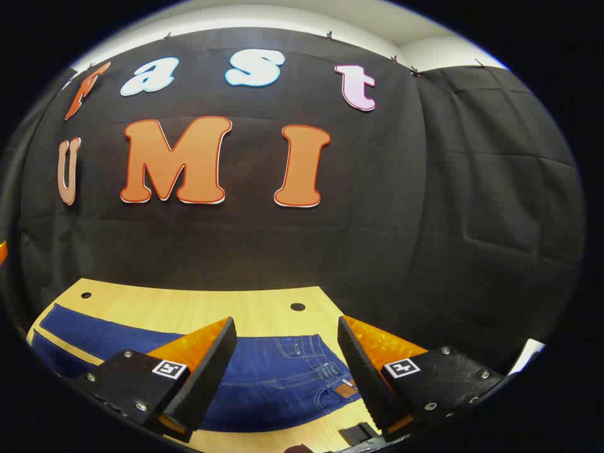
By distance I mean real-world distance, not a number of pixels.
How far are pixel (342, 301) and pixel (203, 212) from each other?
724mm
Pixel (339, 306) is how far from the camera?
868mm
From this vantage point, how far off is pixel (152, 293)?
544mm
Between pixel (203, 212) and pixel (342, 301), what's closest to the camera?
pixel (203, 212)
So how far away from us is pixel (309, 334) in this picture?
513mm
Distance of pixel (168, 220) from the lens?
508mm
